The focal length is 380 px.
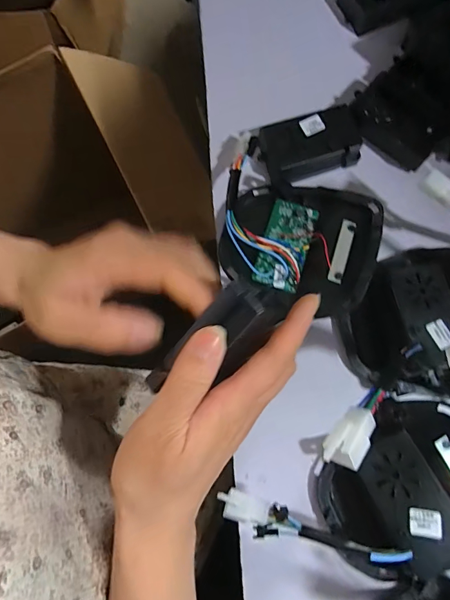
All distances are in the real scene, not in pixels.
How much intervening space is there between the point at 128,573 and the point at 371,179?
365 millimetres

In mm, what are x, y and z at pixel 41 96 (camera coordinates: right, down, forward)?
(-371, -415, 770)

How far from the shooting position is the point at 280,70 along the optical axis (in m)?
0.478

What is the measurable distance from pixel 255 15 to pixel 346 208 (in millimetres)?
291

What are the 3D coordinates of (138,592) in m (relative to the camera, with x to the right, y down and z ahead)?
(-0.046, 0.156, 0.206)

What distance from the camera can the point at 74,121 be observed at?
0.808 meters

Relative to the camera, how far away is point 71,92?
2.482 ft

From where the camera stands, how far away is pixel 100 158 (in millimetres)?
877

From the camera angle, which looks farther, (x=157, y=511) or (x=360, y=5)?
(x=360, y=5)

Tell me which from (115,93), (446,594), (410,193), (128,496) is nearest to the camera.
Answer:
(128,496)

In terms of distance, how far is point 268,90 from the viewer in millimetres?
494

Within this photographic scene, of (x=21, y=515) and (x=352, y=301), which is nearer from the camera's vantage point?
(x=21, y=515)

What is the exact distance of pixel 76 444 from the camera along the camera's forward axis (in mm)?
279

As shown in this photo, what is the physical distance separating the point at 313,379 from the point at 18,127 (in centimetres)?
84.7

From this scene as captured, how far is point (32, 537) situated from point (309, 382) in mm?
219

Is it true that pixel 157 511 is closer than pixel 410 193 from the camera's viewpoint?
Yes

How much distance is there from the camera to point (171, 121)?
81.2 centimetres

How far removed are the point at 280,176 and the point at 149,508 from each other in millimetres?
282

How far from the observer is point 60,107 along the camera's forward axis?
78.8cm

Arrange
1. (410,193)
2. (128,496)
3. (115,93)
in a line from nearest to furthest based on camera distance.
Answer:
(128,496) < (410,193) < (115,93)

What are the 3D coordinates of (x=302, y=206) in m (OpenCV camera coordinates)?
(0.072, -0.086, 0.345)

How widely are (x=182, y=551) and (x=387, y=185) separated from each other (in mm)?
349

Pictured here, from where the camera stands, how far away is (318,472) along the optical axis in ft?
1.010
